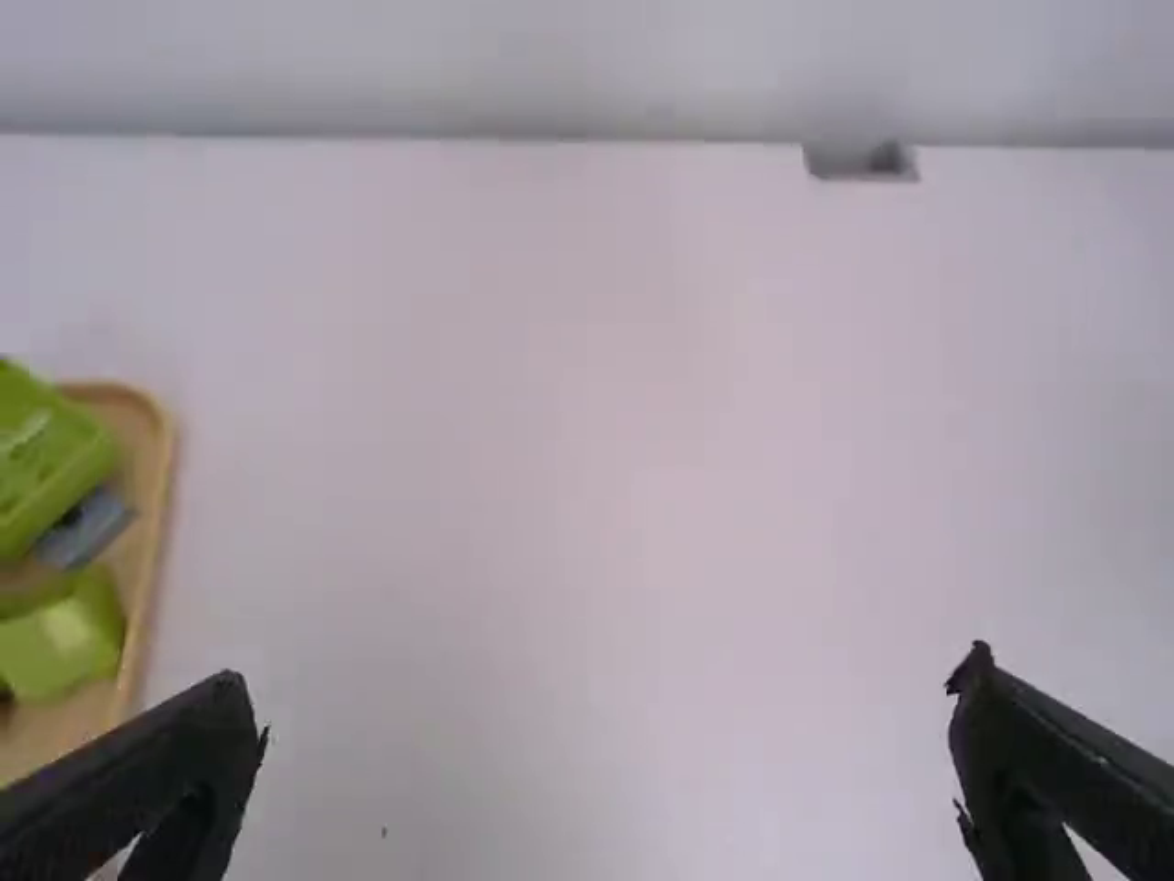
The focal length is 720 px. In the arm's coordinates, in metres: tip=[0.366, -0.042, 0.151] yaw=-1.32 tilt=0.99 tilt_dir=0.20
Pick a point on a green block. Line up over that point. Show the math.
Green block: at (63, 634)
Spot straight below the gripper: (567, 809)
Error right in the picture ≈ -0.173 m
Error up in the picture ≈ 0.050 m
Picture right, in the arm's axes = (cos(yaw), sin(yaw)) = (cos(-1.32), sin(-1.32)) = (0.248, -0.969)
Picture up, in the arm's axes = (-sin(yaw), cos(yaw)) = (0.969, 0.248)
Move = error right × picture right + error up × picture up = -0.173 × (0.248, -0.969) + 0.050 × (0.969, 0.248) = (0.006, 0.180) m
Goal = tip + move = (0.366, -0.042) + (0.006, 0.180) = (0.372, 0.138) m
Length of the move = √(0.006² + 0.180²) = 0.180 m
Lined up before moving (within 0.02 m)? 0.180 ≥ 0.02, so no
